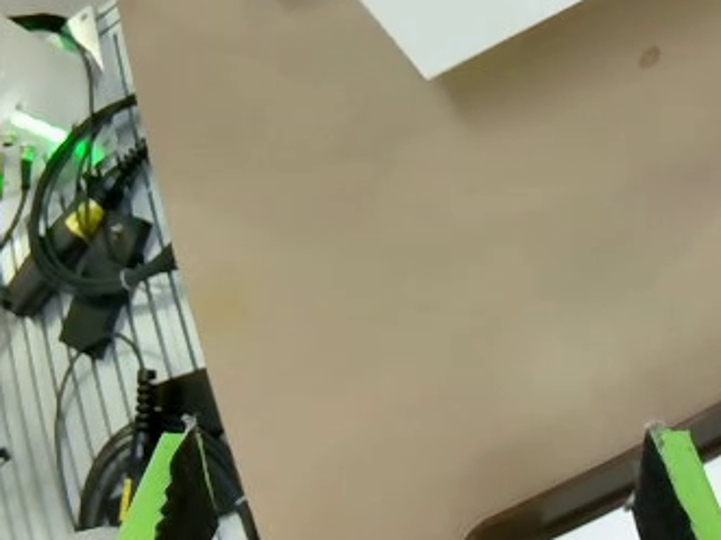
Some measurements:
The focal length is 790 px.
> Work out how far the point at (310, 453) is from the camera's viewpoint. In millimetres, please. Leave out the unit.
485
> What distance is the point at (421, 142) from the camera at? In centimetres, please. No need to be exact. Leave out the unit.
51
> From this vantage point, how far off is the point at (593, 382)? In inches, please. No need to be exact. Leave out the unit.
16
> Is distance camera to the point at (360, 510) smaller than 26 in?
Yes.
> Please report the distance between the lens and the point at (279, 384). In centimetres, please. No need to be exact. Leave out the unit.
51
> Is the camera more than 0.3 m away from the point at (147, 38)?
Yes.
